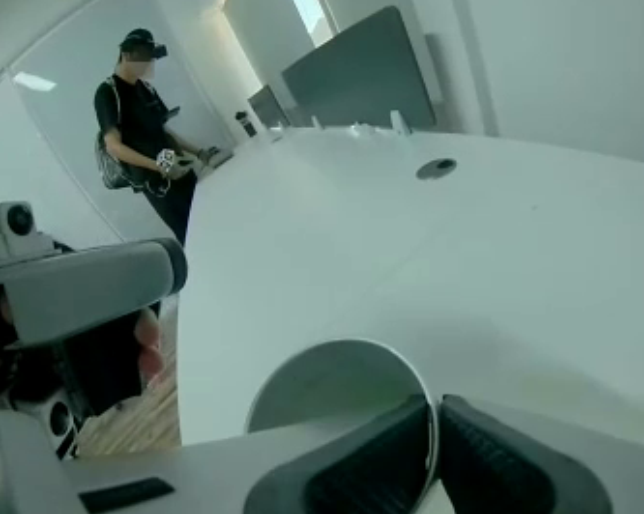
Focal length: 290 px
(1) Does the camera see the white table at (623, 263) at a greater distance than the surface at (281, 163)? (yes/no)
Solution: no
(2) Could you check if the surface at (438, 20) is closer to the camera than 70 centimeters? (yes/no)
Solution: yes
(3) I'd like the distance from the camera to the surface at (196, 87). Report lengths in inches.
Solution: 89.3 inches or so.
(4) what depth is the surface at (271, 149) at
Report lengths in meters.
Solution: About 1.309 meters from the camera.
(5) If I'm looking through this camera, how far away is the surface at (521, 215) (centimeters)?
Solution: It's roughly 26.2 centimeters from the lens.
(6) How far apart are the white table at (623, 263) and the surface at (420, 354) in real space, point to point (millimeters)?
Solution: Looks like 193 millimeters.
